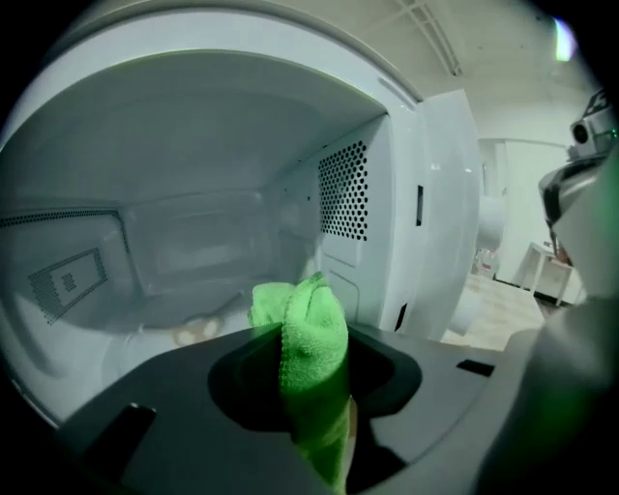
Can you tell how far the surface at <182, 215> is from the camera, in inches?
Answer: Roughly 9 in
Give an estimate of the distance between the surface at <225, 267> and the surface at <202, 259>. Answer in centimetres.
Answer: Roughly 5 cm
